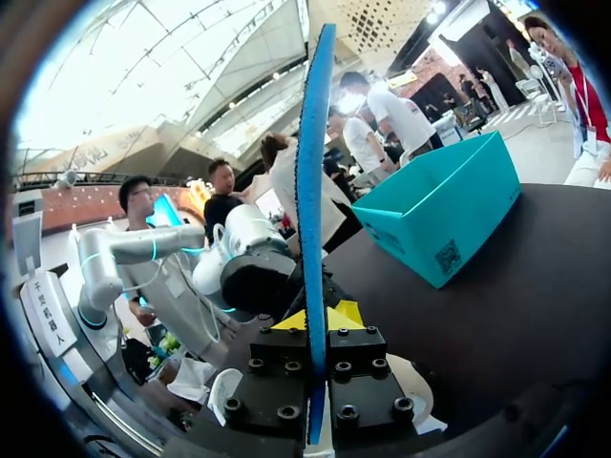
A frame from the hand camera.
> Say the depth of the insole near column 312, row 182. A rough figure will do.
6 cm
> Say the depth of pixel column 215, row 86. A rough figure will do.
361 cm
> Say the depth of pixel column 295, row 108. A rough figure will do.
614 cm
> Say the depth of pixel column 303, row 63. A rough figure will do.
462 cm
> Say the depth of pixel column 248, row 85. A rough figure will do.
433 cm
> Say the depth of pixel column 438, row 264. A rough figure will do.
26 cm
